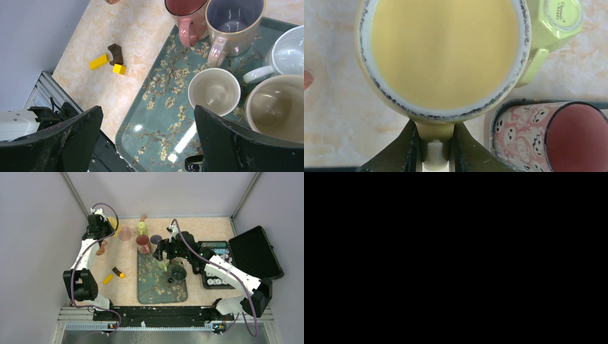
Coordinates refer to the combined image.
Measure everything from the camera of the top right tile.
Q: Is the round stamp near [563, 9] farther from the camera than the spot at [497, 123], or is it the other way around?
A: the spot at [497, 123]
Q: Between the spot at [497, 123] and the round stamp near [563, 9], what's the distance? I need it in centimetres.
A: 16.1 centimeters
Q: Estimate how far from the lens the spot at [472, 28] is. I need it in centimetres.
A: 8.9 centimeters
